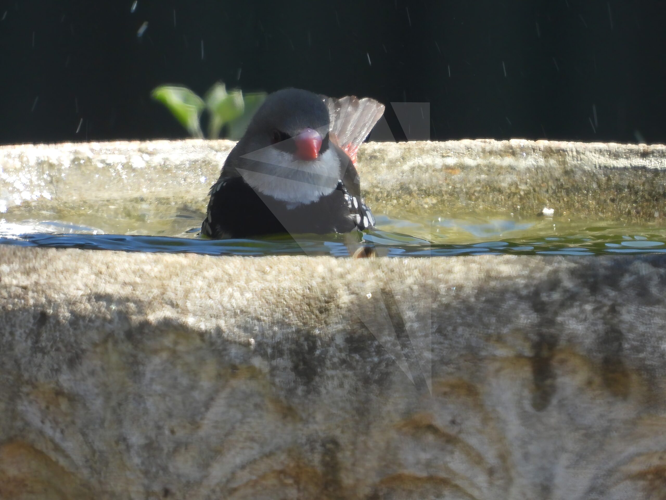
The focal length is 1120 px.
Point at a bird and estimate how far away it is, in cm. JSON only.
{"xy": [294, 169], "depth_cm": 31.3}
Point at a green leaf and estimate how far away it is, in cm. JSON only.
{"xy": [222, 107], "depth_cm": 44.2}
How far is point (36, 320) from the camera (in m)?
0.19
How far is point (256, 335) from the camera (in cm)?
19.1
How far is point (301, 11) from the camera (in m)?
0.59
